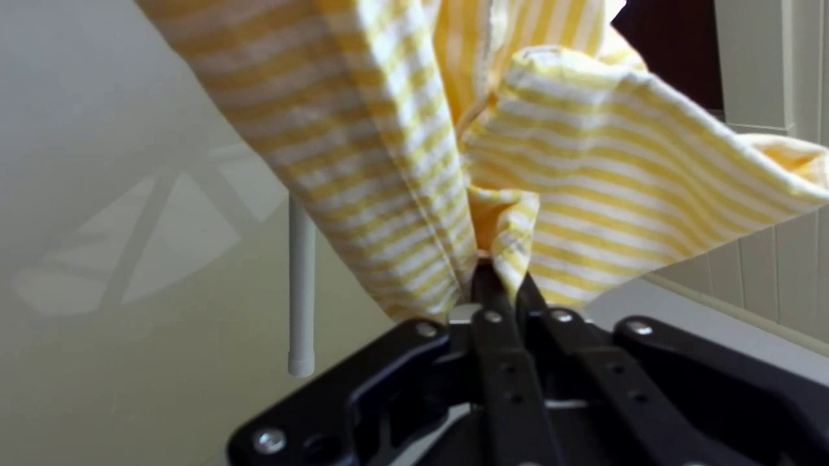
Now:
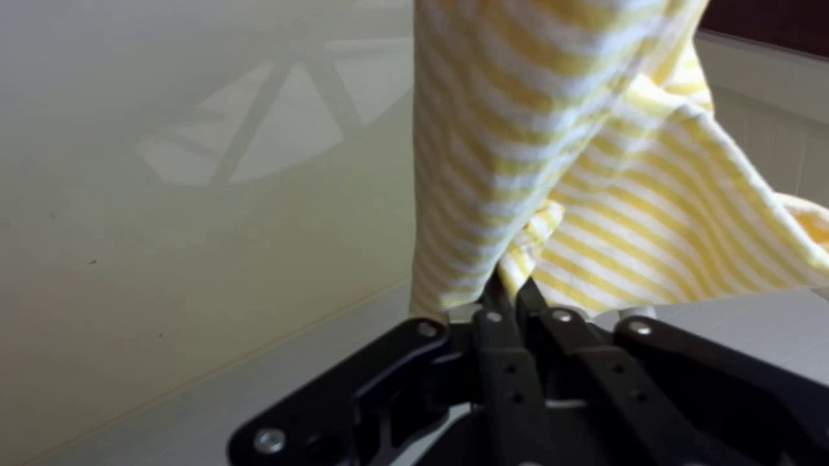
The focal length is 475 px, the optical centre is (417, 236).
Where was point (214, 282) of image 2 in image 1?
[114, 417]
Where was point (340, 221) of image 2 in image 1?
[250, 322]
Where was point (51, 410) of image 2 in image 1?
out of view
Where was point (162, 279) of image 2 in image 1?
[51, 427]
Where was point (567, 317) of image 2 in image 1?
on the gripper
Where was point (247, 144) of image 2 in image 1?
[136, 259]
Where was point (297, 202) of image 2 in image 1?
[200, 311]
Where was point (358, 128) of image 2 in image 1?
[254, 226]
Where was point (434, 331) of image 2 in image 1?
on the gripper
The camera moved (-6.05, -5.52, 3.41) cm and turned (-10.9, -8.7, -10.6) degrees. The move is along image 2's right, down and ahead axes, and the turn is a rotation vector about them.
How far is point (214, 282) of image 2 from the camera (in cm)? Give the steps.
In image 1: (114, 417)
Lens distortion: small
Without the rotation = (114, 417) rotated by (10.9, 8.7, 10.6) degrees = (200, 265)
Parallax in y = 265 − 282 = -17 px
Pixels from centre = 265 − 236 = 29 px
Depth = (focal length × move down − pixels from centre × move ahead) ÷ parallax = (475 × (-5.52) − 29 × 3.41) ÷ (-17) = (-2622 − 98.89) ÷ (-17) = -2720.89 ÷ (-17) = 160.1 cm
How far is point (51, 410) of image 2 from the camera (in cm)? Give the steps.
In image 1: out of view, so can't triangulate
Depth ≈ 167.1 cm
